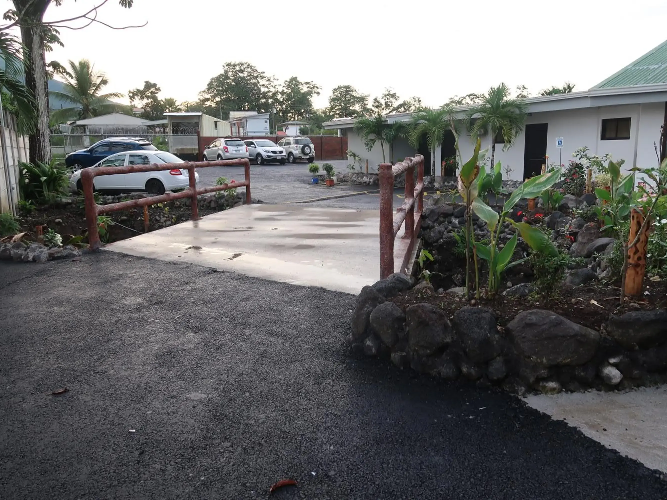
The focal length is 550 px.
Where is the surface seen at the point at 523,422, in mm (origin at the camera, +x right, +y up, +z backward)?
(939, -853, -2739)

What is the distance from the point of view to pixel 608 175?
10104mm

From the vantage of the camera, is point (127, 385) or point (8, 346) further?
point (8, 346)

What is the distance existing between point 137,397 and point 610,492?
2305 millimetres

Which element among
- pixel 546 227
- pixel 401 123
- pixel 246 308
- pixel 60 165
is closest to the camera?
pixel 246 308

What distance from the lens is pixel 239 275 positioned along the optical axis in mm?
5355

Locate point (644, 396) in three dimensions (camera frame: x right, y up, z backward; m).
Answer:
(1.66, -0.78, -2.96)

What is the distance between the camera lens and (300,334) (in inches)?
153

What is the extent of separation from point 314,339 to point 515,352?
1.34 metres

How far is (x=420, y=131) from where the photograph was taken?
68.2ft

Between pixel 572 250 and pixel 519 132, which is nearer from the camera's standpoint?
pixel 572 250

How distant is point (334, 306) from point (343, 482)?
2.18 m

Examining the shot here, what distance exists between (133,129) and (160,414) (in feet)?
129

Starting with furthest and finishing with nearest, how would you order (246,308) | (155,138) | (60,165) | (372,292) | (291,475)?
(155,138), (60,165), (246,308), (372,292), (291,475)

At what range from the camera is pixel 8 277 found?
5.59 metres

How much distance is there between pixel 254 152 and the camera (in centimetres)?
3529

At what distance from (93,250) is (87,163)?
54.3ft

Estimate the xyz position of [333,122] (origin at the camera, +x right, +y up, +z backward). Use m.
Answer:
(0.01, 6.22, -27.02)

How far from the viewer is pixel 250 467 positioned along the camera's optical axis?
7.78ft

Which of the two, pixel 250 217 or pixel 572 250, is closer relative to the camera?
pixel 572 250

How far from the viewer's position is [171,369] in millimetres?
3333

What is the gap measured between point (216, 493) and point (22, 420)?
122 cm

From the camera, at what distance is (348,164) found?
1079 inches
